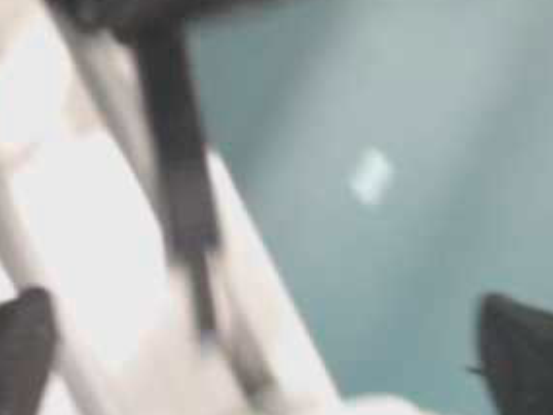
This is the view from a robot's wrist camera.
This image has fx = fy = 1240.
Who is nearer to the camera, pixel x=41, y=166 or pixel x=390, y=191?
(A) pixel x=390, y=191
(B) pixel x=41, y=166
(B)

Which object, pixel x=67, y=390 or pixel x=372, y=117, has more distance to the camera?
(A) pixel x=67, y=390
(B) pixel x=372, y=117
(B)

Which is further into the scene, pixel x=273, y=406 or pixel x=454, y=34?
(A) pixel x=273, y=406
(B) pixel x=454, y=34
(B)

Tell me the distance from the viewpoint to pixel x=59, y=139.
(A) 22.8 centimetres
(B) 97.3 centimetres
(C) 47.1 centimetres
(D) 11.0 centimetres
(A)

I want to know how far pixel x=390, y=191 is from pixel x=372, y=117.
1.8 centimetres.

